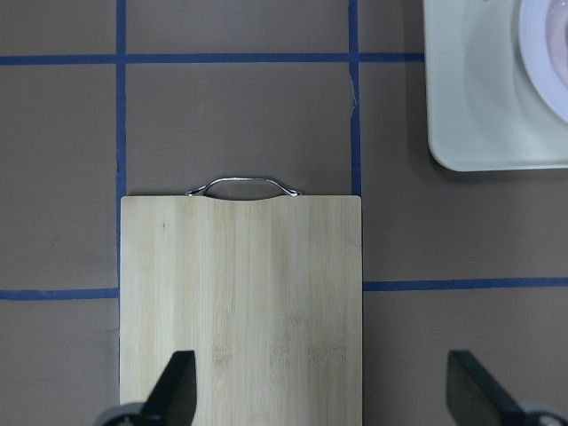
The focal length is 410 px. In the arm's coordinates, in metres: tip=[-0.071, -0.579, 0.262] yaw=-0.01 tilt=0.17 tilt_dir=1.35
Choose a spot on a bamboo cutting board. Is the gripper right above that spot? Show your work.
Bamboo cutting board: pixel (249, 284)
Where the gripper would land: (292, 284)
Error right in the image ~ -0.043 m
Error up in the image ~ 0.001 m
Image right, in the arm's axes = (cos(yaw), sin(yaw)) = (cos(-0.01), sin(-0.01)) = (1.000, -0.010)
Image up, in the arm's axes = (-sin(yaw), cos(yaw)) = (0.010, 1.000)
Move = error right * image right + error up * image up = -0.043 * (1.000, -0.010) + 0.001 * (0.010, 1.000) = (-0.043, 0.001) m
Goal = tip + move = (-0.071, -0.579) + (-0.043, 0.001) = (-0.114, -0.578) m
Length of the move = sqrt((-0.043)**2 + 0.001**2) = 0.043 m
Lined up (within 0.02 m)? 0.043 >= 0.02, so no
